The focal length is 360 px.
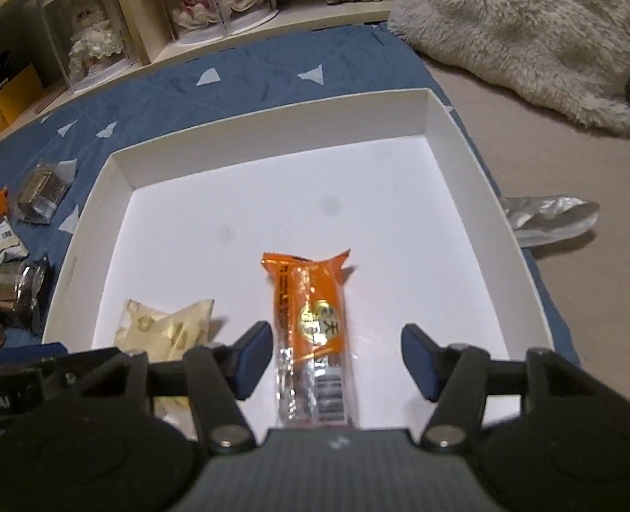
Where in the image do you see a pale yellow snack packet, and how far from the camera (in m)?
(167,325), 0.227 m

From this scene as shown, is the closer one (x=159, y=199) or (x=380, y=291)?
(x=380, y=291)

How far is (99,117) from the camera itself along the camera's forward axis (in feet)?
1.478

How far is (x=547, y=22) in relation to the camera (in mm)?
271

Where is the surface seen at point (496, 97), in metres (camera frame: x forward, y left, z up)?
(0.373, -0.218, 0.193)

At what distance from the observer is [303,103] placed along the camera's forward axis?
30.4 cm

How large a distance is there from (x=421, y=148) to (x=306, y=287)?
0.187m

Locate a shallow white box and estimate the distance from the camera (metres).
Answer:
[465,169], 0.248 metres

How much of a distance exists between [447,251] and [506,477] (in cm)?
22.5

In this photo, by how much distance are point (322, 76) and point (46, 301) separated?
1.302 feet

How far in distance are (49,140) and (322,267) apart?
1.688 feet

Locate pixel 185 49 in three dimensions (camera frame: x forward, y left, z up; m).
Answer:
(0.516, 0.225, 0.345)

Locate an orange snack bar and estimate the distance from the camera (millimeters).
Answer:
(312,320), 205 millimeters

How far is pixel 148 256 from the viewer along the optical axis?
29.8 cm

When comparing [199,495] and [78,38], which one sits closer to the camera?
[199,495]

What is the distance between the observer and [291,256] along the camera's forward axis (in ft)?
0.814

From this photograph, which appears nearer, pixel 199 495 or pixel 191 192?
pixel 199 495

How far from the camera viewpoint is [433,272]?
24.6 centimetres

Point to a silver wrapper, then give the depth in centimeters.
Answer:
(549, 218), 25.1 centimeters

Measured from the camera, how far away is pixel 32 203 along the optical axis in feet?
1.079

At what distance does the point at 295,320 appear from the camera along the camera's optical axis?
0.680 feet
